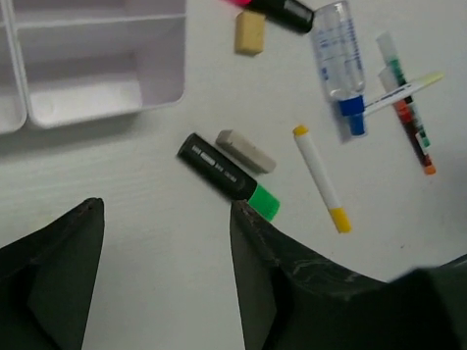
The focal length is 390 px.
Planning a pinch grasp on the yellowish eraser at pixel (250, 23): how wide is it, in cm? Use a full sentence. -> The yellowish eraser at pixel (250, 23) is roughly 2.5 cm across.
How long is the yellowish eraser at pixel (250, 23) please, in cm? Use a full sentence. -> At its longest, the yellowish eraser at pixel (250, 23) measures roughly 3.6 cm.
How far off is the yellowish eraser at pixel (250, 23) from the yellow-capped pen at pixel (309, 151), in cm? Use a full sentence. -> Measured in 3D, the distance from the yellow-capped pen at pixel (309, 151) to the yellowish eraser at pixel (250, 23) is 13.2 cm.
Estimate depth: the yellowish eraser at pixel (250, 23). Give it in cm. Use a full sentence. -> The depth of the yellowish eraser at pixel (250, 23) is 33.1 cm.
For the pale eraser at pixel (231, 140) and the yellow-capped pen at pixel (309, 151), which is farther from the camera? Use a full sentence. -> Of the two, the pale eraser at pixel (231, 140) and the yellow-capped pen at pixel (309, 151), the farther is the yellow-capped pen.
